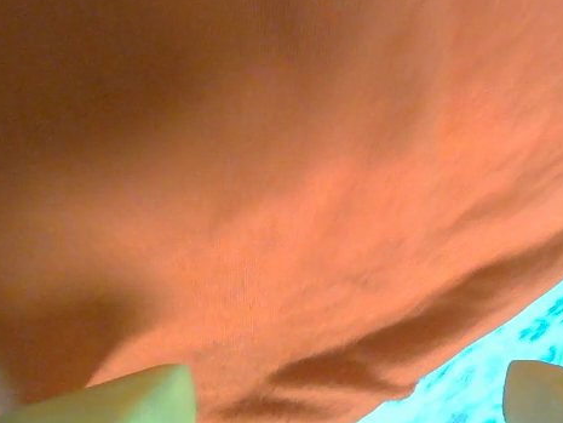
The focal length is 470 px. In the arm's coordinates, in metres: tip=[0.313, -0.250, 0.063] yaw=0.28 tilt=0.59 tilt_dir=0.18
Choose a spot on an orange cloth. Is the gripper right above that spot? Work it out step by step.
Orange cloth: at (312, 160)
Going straight down, the gripper lands at: (272, 293)
Offset right in the image ≈ 0.012 m
Offset up in the image ≈ 0.034 m
Image right, in the arm's axes = (cos(yaw), sin(yaw)) = (cos(0.28), sin(0.28)) = (0.961, 0.276)
Image up, in the arm's axes = (-sin(yaw), cos(yaw)) = (-0.276, 0.961)
Move = offset right × image right + offset up × image up = 0.012 × (0.961, 0.276) + 0.034 × (-0.276, 0.961) = (0.002, 0.036) m
New position = tip + move = (0.313, -0.250) + (0.002, 0.036) = (0.315, -0.214) m
Distance to move = √(0.002² + 0.036²) = 0.036 m
Lined up (within 0.02 m)? 0.036 ≥ 0.02, so no
